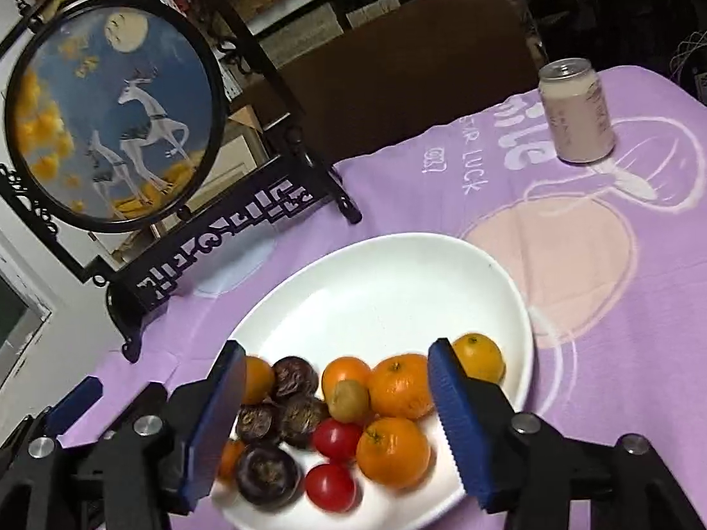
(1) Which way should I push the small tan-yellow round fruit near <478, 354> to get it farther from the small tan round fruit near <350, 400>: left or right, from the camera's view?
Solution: right
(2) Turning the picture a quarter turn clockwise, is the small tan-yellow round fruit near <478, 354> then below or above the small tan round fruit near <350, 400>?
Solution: below
